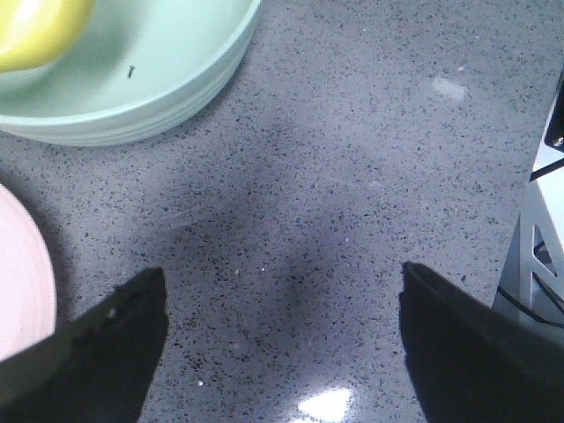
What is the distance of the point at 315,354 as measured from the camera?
246 millimetres

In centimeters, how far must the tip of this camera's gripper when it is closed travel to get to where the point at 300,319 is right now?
14.1

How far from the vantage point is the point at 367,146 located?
0.947ft

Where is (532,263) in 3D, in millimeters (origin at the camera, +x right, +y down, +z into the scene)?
(277, 78, 487)

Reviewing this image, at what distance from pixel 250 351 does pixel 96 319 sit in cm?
17.3

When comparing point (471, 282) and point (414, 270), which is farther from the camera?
point (471, 282)

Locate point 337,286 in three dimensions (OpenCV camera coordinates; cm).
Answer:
(3.3, 5.5, 25.8)

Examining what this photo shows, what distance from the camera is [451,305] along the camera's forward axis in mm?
89

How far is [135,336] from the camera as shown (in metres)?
0.091

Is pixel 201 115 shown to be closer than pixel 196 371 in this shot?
No

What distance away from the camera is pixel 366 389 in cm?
24.2

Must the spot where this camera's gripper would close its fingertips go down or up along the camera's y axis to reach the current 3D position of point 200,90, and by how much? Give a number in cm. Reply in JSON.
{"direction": "up", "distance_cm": 8.1}

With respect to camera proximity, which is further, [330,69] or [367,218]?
[330,69]

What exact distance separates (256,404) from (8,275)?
153 mm

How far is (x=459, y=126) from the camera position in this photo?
0.297 m

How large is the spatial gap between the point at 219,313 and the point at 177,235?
53mm

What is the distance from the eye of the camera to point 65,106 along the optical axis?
0.263 metres

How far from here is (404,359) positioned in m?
0.247

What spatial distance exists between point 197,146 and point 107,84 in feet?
0.232

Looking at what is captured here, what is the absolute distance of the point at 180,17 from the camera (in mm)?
302

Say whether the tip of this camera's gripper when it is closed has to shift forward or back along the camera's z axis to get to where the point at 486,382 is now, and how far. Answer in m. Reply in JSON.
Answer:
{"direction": "back", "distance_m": 0.043}

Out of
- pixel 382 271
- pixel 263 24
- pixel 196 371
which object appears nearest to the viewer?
pixel 196 371

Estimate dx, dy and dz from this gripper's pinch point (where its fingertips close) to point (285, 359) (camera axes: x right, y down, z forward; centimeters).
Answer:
(0.2, 5.9, 12.7)

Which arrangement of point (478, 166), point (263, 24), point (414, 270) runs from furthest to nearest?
point (263, 24), point (478, 166), point (414, 270)

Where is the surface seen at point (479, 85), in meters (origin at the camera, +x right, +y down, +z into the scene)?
(0.138, -0.076, 0.308)

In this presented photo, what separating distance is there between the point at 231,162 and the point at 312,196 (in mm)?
57

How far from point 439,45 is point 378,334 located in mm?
208
